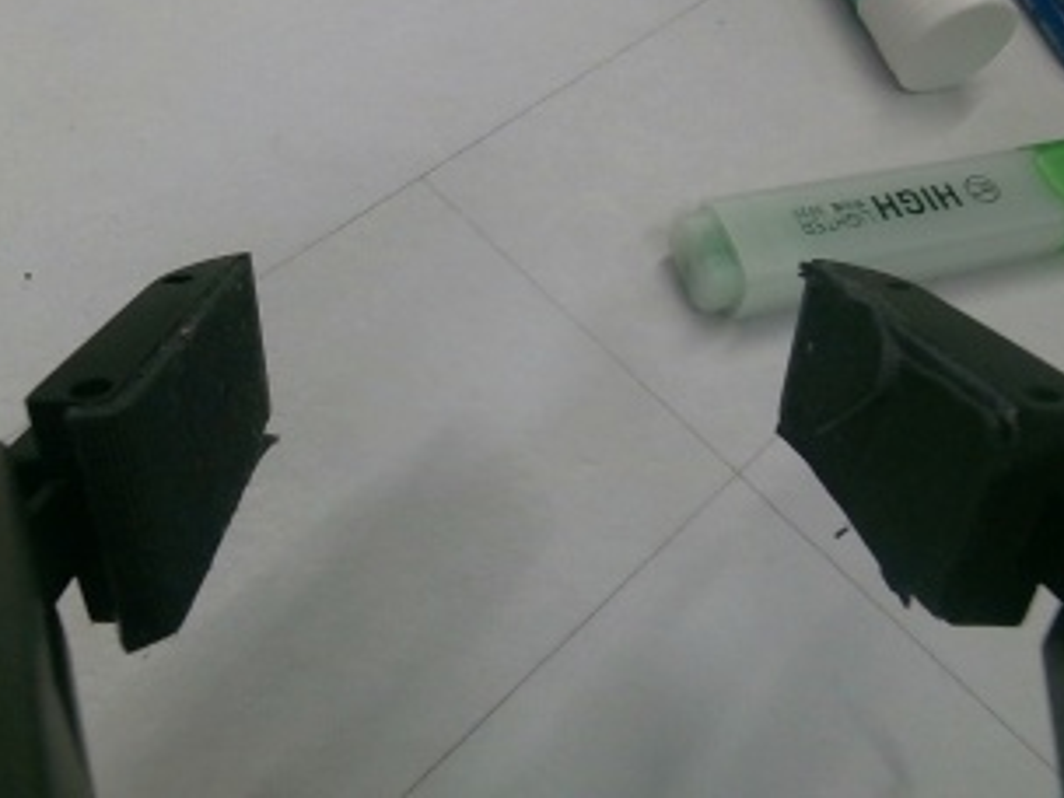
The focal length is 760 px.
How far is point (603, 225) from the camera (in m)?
0.166
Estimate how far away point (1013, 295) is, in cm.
15.9
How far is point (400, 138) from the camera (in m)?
0.177
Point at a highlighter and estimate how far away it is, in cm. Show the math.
Location: (943, 218)
Edges: (936, 166), (957, 272)
Size in pixels = √((957 − 936)² + (272 − 166)²) = 108 px
Real size ≈ 2.3 cm
Depth = focal length × real size ÷ size in pixels = 760 × 2.3 ÷ 108 = 16.2 cm
